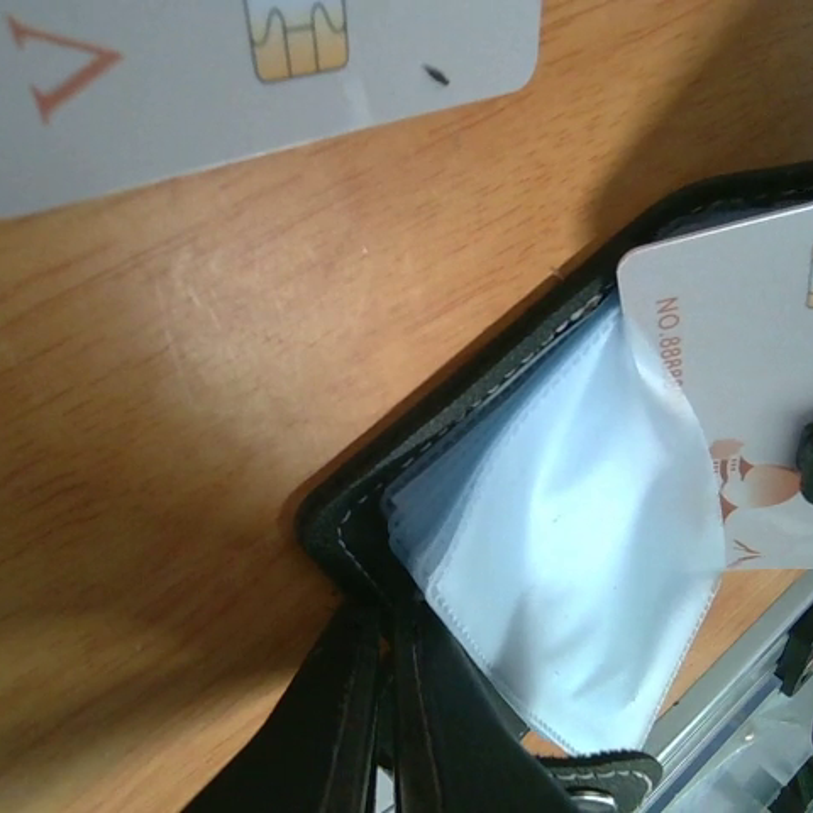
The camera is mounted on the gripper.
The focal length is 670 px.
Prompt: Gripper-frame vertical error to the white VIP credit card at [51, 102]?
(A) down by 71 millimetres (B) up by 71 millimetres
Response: (B) up by 71 millimetres

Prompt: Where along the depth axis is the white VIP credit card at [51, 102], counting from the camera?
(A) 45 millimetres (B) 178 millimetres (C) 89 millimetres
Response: (A) 45 millimetres

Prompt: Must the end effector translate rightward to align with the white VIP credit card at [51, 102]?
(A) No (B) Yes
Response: (A) No

